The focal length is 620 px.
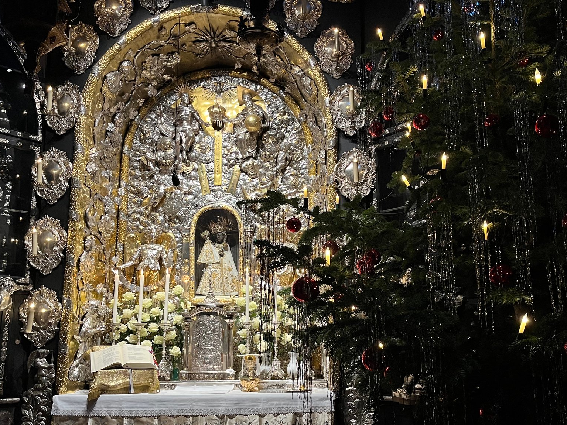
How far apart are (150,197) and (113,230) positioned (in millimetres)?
633

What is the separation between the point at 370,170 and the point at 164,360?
312 centimetres

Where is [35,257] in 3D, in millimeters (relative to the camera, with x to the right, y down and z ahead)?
(-2547, 467, 6465)

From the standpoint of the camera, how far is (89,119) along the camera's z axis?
719 cm

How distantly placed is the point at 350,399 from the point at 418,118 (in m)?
3.50

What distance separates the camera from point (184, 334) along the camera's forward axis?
23.3 ft

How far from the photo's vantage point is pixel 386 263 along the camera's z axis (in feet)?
14.2

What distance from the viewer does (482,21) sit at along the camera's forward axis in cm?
442

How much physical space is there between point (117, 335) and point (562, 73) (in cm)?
514

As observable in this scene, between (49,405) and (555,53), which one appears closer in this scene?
(555,53)

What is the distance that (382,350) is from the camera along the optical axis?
3653mm

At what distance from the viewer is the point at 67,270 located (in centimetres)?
667

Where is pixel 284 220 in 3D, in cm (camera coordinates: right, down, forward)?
(1, 9, 728)

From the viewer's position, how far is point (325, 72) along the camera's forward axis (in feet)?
24.4

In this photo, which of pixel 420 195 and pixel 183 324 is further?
pixel 183 324

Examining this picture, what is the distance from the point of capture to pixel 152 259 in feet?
24.4

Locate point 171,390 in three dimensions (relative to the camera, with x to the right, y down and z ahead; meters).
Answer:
(-1.15, 1.83, 6.43)

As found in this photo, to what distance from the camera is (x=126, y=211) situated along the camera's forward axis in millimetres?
7758

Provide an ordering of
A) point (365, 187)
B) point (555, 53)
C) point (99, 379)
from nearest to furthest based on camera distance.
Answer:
1. point (555, 53)
2. point (99, 379)
3. point (365, 187)

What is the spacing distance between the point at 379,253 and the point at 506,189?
1.00m

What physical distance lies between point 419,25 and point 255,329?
3720 mm

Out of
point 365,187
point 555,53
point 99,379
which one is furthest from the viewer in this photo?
point 365,187

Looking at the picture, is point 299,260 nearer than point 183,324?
Yes
